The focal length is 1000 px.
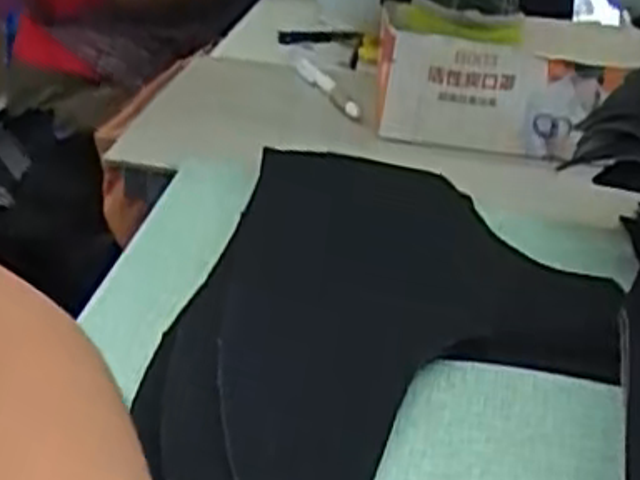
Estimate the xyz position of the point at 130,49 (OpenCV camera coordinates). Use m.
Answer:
(-0.189, -0.191, 1.001)

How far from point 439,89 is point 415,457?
1.110 ft

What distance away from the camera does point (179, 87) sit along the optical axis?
0.85 m

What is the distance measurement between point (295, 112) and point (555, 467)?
45.5 cm

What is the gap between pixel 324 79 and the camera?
2.366 ft

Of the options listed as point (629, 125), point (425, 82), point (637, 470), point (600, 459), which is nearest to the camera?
point (637, 470)

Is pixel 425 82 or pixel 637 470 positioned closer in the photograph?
pixel 637 470

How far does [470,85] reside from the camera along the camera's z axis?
0.64 metres

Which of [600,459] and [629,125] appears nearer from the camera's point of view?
[600,459]

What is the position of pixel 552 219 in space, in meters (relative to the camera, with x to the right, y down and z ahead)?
(0.137, -0.012, 0.587)

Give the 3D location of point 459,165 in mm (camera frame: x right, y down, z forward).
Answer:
(88, -47, 626)

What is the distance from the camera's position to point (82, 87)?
1101 millimetres

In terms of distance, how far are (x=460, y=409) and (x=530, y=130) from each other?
1.083 feet

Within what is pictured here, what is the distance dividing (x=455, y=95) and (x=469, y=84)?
1.4 centimetres

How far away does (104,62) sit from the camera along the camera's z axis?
1.06 meters

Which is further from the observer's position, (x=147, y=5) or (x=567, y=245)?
(x=147, y=5)

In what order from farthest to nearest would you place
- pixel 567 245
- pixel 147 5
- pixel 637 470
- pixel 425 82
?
pixel 147 5, pixel 425 82, pixel 567 245, pixel 637 470

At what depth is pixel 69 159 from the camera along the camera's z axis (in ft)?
3.40

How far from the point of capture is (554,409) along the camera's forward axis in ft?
1.31

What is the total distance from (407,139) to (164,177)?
0.17 meters

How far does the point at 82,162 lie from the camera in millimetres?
1036

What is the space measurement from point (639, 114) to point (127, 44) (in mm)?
628

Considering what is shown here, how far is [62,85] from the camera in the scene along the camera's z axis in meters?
1.12
